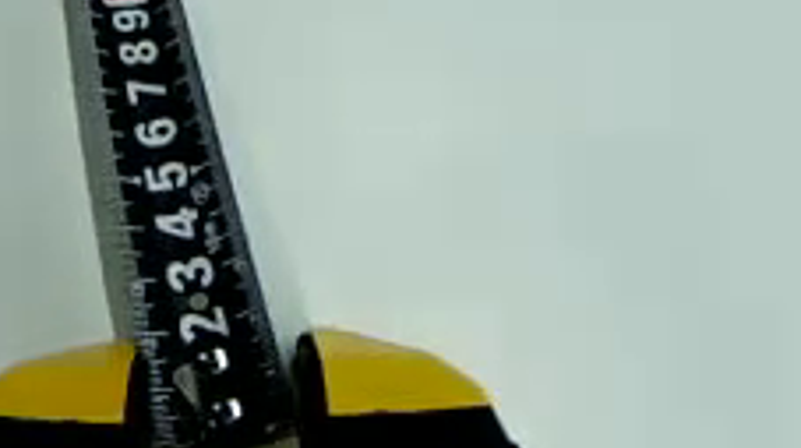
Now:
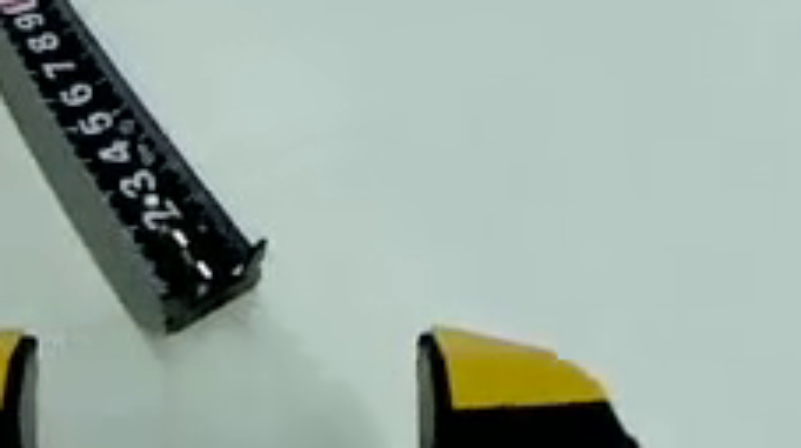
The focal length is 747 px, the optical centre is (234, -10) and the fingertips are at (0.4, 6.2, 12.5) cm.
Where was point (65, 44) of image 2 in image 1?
[163, 59]
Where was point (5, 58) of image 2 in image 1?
[87, 57]
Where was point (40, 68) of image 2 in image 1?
[122, 88]
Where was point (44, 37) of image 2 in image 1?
[141, 44]
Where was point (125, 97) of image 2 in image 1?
[211, 151]
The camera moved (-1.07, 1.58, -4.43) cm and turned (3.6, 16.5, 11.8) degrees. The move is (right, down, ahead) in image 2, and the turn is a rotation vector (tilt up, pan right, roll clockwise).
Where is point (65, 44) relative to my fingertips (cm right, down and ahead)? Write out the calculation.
Same point in image 1: (163, 59)
Lens distortion: small
Corrected for the turn = (163, 59) rotated by (-3.6, -16.5, -11.8) degrees = (-44, 151)
Parallax in x = -44 - 65 = -109 px
Pixels from centre = -44 - 234 = -278 px
Depth = (focal length · move right - pixels from centre · move ahead) / parallax = (747 · (-1.07) - (-278) · (-4.43)) / (-109) = (-799.29 - 1231.54) / (-109) = -2030.83 / (-109) = 18.6 cm
Right of the camera = (x - centre x) · depth / focal length = (65 - 234) · 18.6 / 747 = -4.2 cm
Down from the camera = (y - centre y) · depth / focal length = (44 - (-10)) · 18.6 / 747 = 1.3 cm
Offset = (right, down, depth) - fingertips = (-4.2, 1.3, 18.6) - (0.4, 6.2, 12.5) = (-4.6, -4.9, 6.1) cm
Would closing now pinch that exact spot? no
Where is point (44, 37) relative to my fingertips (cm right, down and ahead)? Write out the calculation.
Same point in image 1: (141, 44)
Lens distortion: small
Corrected for the turn = (141, 44) rotated by (-3.6, -16.5, -11.8) degrees = (-72, 141)
Parallax in x = -72 - 44 = -116 px
Pixels from centre = -72 - 234 = -306 px
Depth = (focal length · move right - pixels from centre · move ahead) / parallax = (747 · (-1.07) - (-306) · (-4.43)) / (-116) = (-799.29 - 1355.58) / (-116) = -2154.87 / (-116) = 18.6 cm
Right of the camera ≈ -4.9 cm
Down from the camera ≈ 1.2 cm
Offset = (right, down, depth) - fingertips = (-4.9, 1.2, 18.6) - (0.4, 6.2, 12.5) = (-5.3, -5.0, 6.1) cm
Would closing now pinch that exact spot? no
